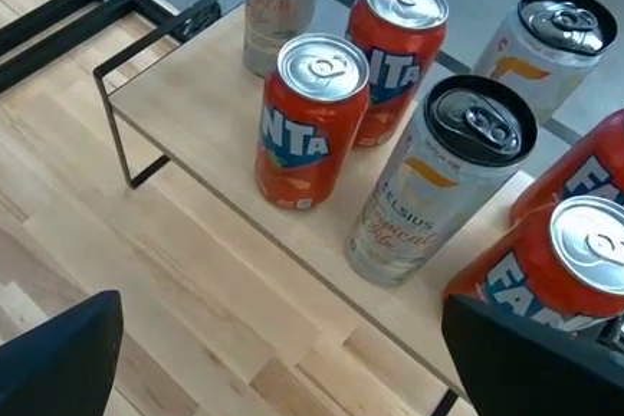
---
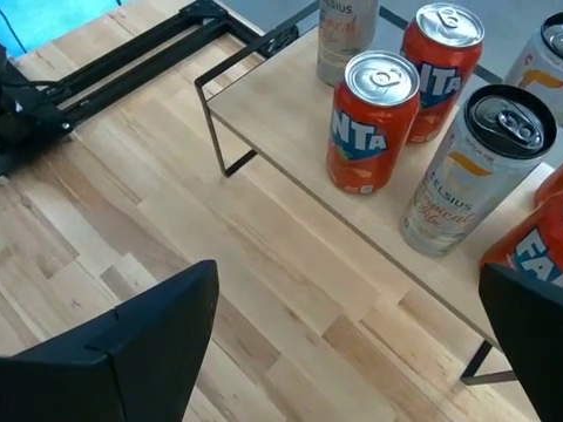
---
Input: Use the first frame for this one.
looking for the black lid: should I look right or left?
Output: right
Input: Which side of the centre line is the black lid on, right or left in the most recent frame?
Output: right
